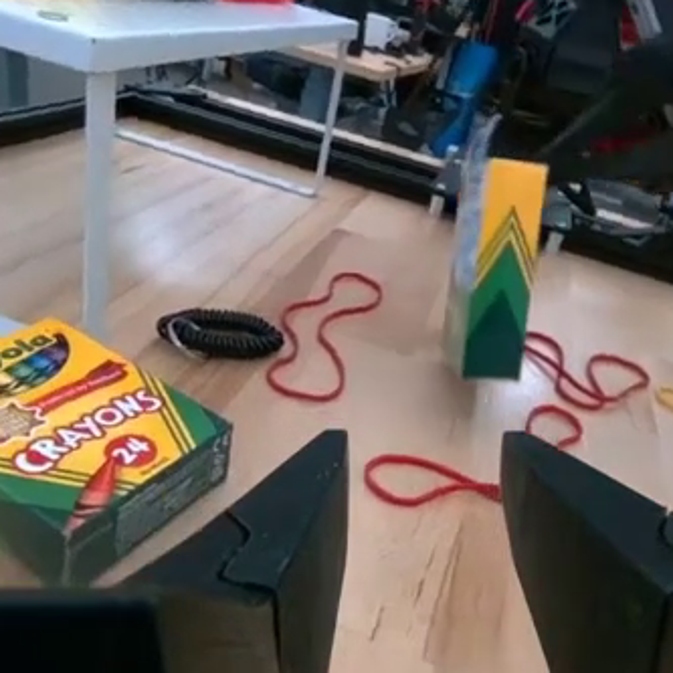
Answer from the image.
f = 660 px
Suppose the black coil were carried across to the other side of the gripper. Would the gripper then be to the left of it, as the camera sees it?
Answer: yes
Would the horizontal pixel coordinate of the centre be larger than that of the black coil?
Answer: yes
